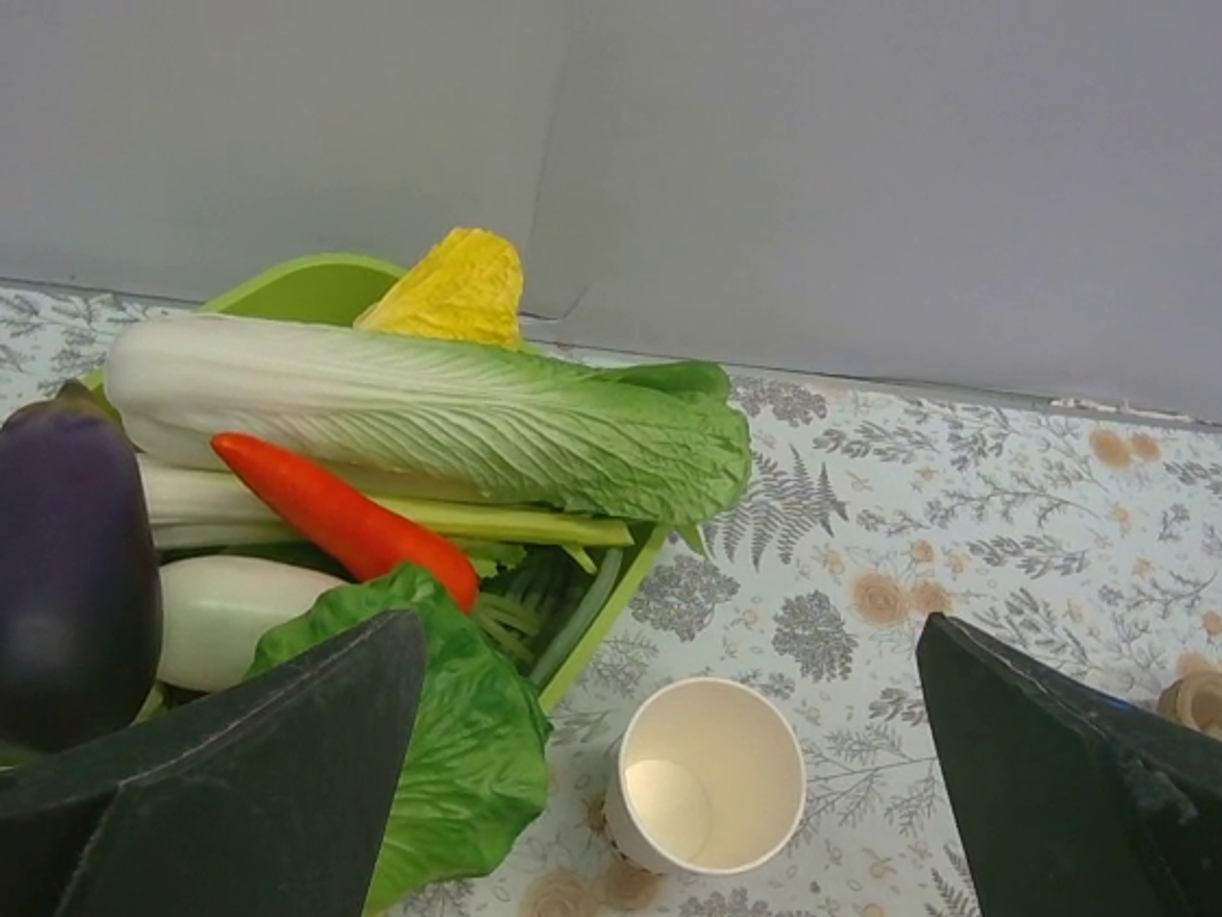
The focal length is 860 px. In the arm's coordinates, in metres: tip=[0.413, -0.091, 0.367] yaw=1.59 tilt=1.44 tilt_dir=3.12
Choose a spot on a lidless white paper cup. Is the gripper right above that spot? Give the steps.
Lidless white paper cup: pixel (704, 800)
Where the gripper would land: (478, 911)
Gap right in the picture ≈ 0.117 m
Gap up in the picture ≈ 0.063 m
Picture right, in the arm's axes = (cos(yaw), sin(yaw)) = (cos(1.59), sin(1.59)) = (-0.019, 1.000)
Picture up, in the arm's axes = (-sin(yaw), cos(yaw)) = (-1.000, -0.019)
Move = gap right · picture right + gap up · picture up = 0.117 · (-0.019, 1.000) + 0.063 · (-1.000, -0.019) = (-0.065, 0.116) m
Target = tip + move = (0.413, -0.091) + (-0.065, 0.116) = (0.348, 0.025) m
Distance to move = √((-0.065)² + 0.116²) = 0.133 m
Lined up (within 0.02 m)? 0.133 ≥ 0.02, so no
